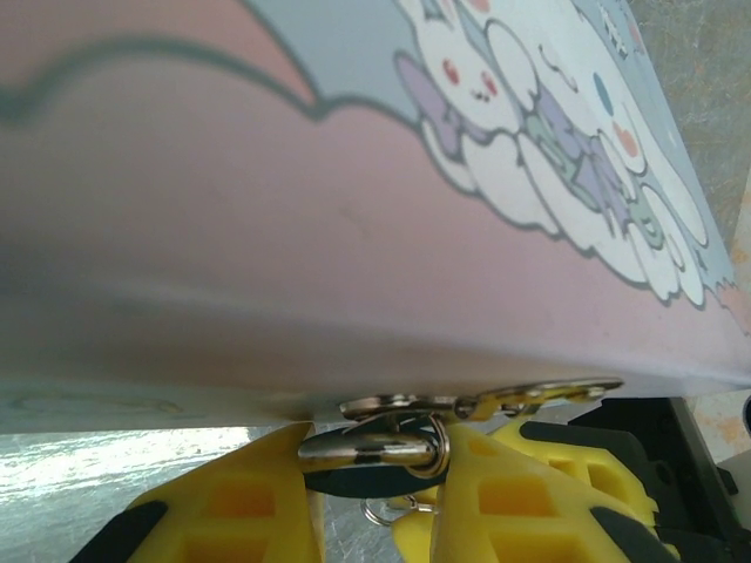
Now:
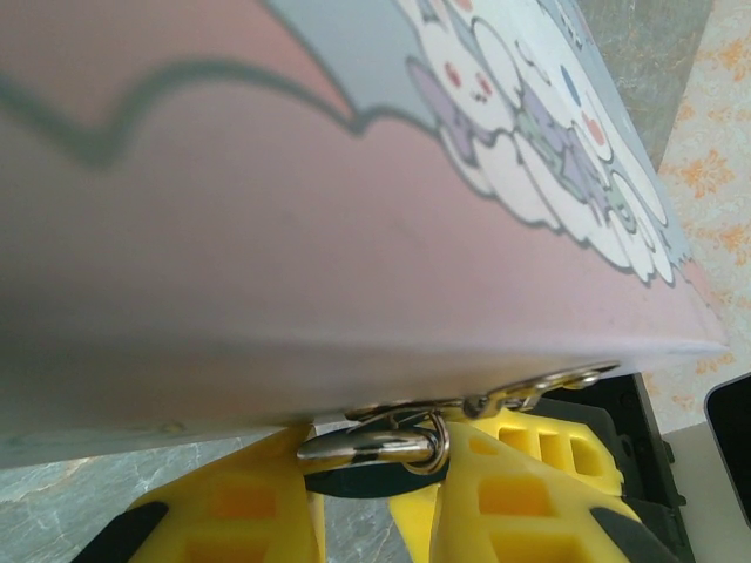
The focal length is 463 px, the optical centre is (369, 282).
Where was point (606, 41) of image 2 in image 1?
[670, 81]
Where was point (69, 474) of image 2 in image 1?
hidden
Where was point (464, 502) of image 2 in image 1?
on the gripper
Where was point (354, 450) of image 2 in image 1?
moved
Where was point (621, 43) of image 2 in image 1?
[687, 81]
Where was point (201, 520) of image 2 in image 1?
on the gripper
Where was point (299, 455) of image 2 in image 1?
on the gripper
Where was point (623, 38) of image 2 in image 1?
[689, 75]
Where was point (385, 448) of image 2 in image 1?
moved
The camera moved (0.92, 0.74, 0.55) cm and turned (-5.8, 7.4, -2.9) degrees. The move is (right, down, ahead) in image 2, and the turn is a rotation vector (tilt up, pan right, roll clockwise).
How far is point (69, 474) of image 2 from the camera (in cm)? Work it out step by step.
Match in image 1: hidden, so can't triangulate
Depth by eye ≈ 14.9 cm
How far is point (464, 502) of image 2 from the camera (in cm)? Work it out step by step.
Match in image 1: it moves with the camera, so can't triangulate
Depth by eye ≈ 6.5 cm
